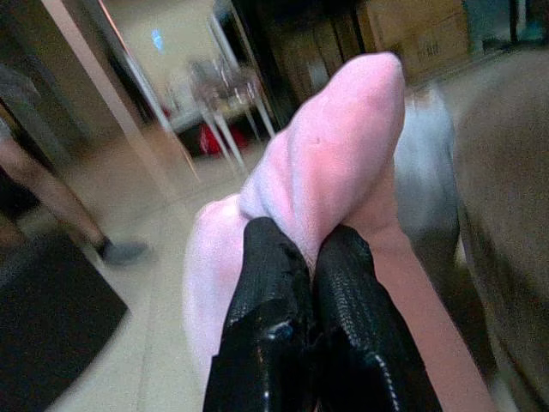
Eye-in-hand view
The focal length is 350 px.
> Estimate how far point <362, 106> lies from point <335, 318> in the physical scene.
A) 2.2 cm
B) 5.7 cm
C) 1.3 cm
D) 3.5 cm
B) 5.7 cm
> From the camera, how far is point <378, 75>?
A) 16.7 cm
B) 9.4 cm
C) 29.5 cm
B) 9.4 cm
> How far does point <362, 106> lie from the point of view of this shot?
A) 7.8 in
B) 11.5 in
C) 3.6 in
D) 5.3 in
C) 3.6 in
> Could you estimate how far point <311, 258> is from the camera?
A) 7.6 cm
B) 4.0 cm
A) 7.6 cm
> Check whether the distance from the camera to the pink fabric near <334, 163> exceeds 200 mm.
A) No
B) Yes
A) No
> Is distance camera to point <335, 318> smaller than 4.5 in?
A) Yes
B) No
A) Yes
